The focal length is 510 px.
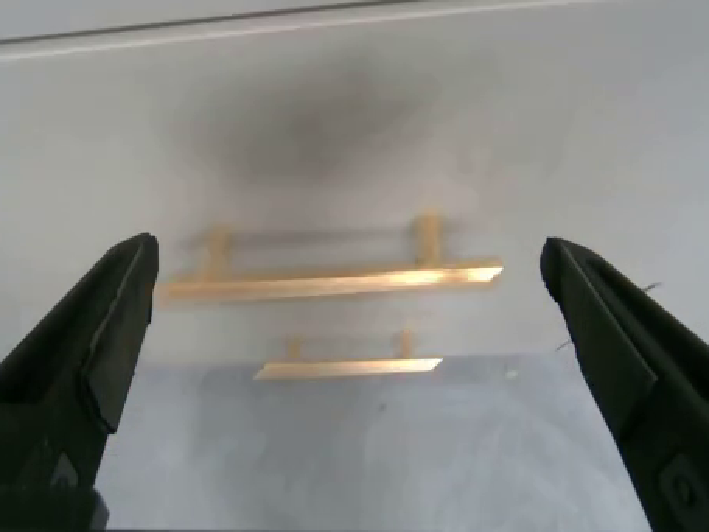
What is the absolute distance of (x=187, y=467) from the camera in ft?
2.064

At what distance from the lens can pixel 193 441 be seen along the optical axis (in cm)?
64.2

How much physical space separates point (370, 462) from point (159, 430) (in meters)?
0.281

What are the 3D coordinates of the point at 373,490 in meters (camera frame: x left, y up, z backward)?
(-0.022, -0.267, -0.602)

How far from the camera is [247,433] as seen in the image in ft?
2.103

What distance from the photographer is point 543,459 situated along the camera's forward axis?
23.83 inches

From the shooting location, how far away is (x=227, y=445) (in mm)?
637

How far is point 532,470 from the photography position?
0.602 meters

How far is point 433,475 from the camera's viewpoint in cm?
60.5

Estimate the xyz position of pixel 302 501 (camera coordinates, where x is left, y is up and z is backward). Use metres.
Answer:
(0.063, -0.283, -0.603)

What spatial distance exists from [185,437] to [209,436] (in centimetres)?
3.2

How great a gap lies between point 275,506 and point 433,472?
193mm

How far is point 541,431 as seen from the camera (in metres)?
0.616

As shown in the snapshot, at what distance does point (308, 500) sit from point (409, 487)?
0.121 meters

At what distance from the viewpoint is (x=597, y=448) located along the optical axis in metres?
0.608

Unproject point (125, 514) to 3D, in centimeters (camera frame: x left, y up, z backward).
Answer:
(28.8, -31.2, -61.2)
